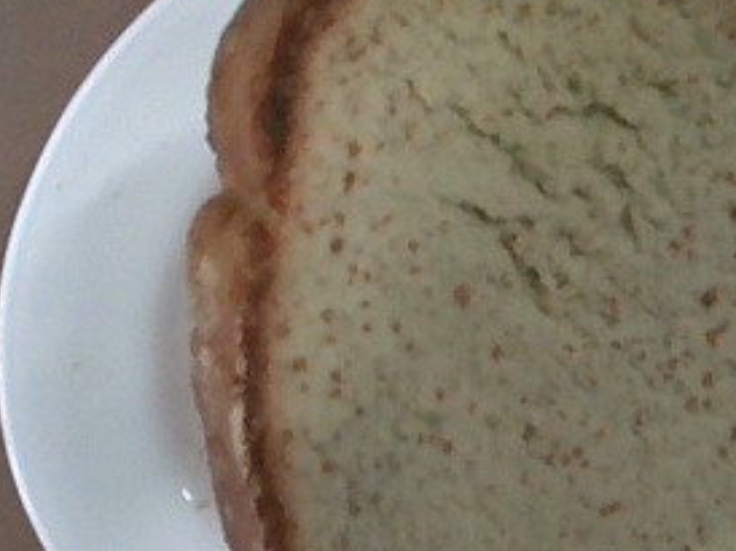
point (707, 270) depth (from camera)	6 inches
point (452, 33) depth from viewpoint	5 inches
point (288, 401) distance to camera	5 inches
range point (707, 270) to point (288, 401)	3 inches
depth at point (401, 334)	6 inches
